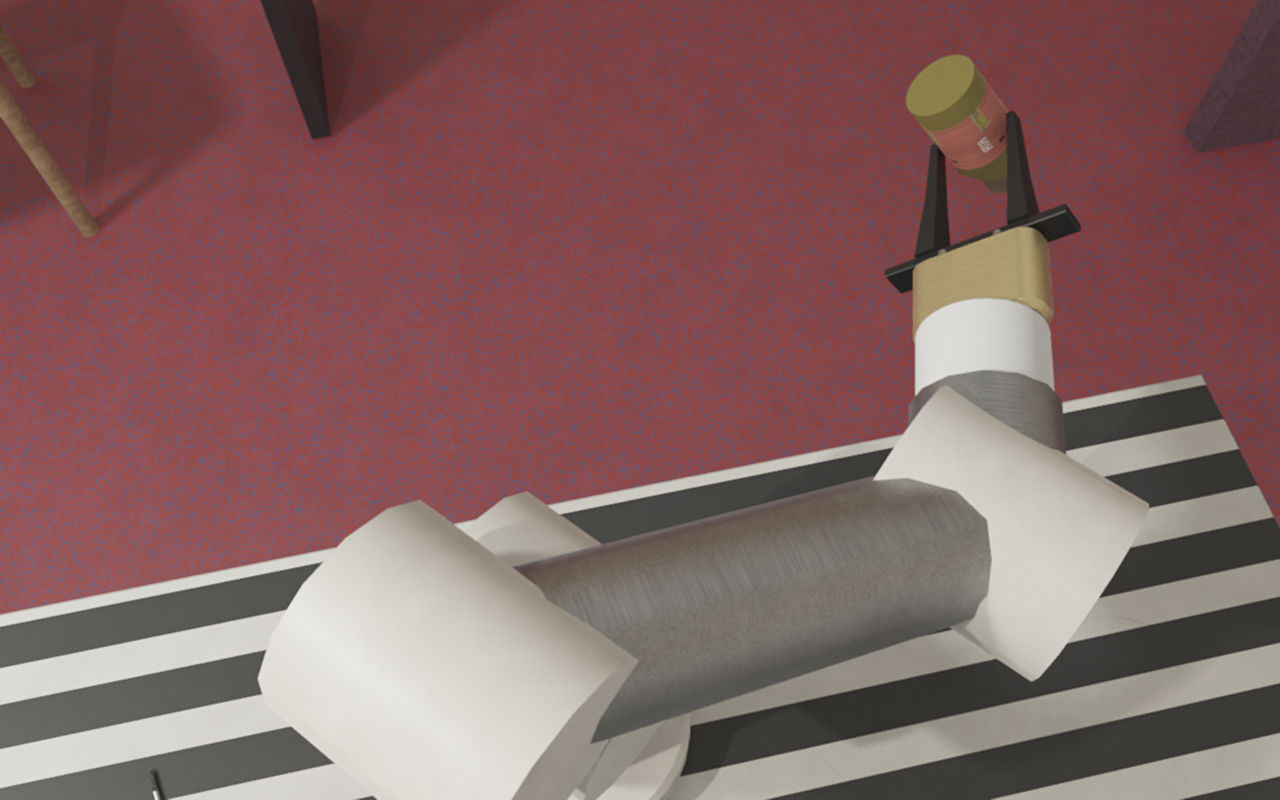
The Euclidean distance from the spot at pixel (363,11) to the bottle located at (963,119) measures 175.4 cm.
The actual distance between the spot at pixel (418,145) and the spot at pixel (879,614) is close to 169.6 cm.
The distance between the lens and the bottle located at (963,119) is 71.2 cm.
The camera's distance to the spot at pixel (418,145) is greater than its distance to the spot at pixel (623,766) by 147.4 cm.
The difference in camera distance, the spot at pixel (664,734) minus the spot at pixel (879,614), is 17.5 cm.
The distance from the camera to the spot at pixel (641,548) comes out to 50.5 cm.
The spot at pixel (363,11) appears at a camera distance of 221.9 cm.
